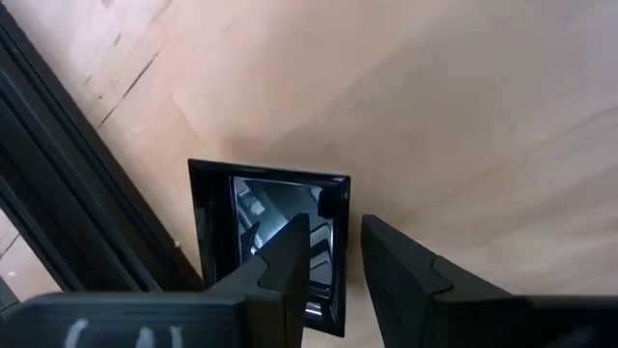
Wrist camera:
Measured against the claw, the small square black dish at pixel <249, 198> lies left.
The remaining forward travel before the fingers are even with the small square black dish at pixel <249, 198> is 2 cm.
